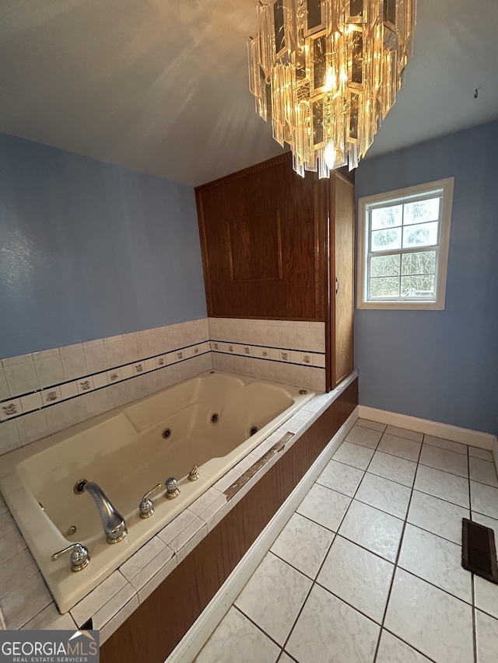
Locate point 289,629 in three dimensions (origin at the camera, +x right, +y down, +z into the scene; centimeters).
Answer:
(17, 126, 109)

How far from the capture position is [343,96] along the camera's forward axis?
2.73 feet

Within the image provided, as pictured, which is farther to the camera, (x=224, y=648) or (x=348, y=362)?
(x=348, y=362)

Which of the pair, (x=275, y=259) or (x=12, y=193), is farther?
(x=275, y=259)

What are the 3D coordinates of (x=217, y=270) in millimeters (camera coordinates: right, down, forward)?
(-307, -599, 2527)

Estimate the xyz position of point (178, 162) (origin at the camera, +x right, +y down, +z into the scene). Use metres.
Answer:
(-0.52, -1.26, 1.92)

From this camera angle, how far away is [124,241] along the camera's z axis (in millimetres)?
1957

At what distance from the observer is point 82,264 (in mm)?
1745

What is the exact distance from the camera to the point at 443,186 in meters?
1.92

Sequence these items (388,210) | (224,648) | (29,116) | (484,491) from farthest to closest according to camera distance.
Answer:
1. (388,210)
2. (484,491)
3. (29,116)
4. (224,648)

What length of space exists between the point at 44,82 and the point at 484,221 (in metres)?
2.64

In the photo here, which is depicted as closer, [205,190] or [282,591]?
[282,591]

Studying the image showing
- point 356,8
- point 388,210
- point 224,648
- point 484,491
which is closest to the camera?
point 356,8

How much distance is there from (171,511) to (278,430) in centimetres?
77

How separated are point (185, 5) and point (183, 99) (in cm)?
45

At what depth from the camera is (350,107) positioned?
2.94 feet

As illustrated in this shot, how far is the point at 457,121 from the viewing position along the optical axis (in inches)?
66.3

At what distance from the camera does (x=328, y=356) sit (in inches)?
81.5

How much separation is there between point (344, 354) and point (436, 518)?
1212mm

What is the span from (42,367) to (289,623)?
1.84 meters

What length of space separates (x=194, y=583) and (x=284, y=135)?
5.84 ft

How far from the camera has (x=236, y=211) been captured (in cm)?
226

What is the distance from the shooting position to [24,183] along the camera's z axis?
1479mm
